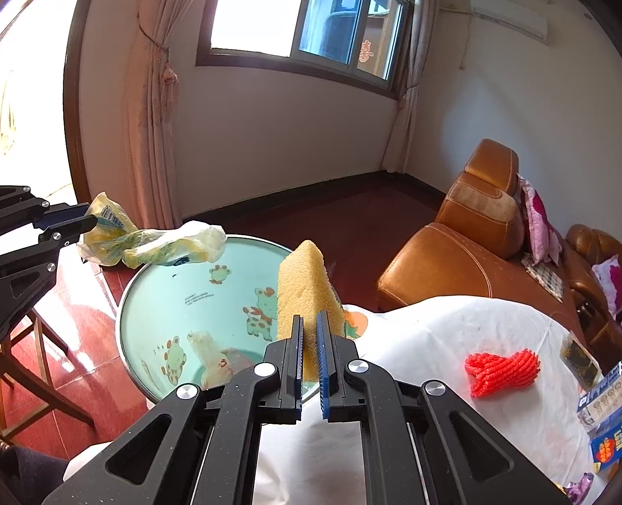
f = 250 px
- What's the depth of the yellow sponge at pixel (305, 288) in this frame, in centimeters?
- 14.3cm or so.
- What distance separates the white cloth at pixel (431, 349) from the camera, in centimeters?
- About 19.9cm from the camera.
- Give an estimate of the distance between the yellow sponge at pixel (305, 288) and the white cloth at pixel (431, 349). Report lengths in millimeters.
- ~144mm
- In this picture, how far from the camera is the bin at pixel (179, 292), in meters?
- Approximately 0.289m.
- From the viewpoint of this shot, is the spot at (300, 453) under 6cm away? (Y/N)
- N
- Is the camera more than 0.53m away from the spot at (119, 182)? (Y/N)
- Y
